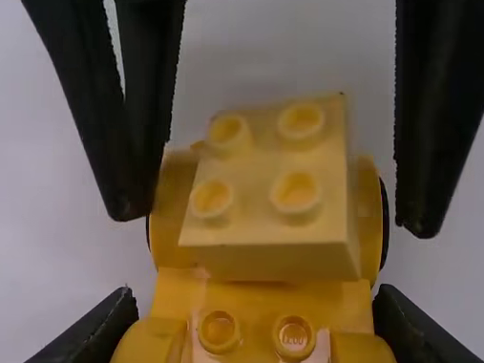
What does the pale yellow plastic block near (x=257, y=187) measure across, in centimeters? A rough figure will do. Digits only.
3
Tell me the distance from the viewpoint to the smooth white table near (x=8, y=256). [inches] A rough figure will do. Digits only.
5
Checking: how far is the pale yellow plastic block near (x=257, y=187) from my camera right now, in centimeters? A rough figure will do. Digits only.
8
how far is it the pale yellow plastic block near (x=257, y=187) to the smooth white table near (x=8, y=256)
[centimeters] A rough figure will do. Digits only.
10
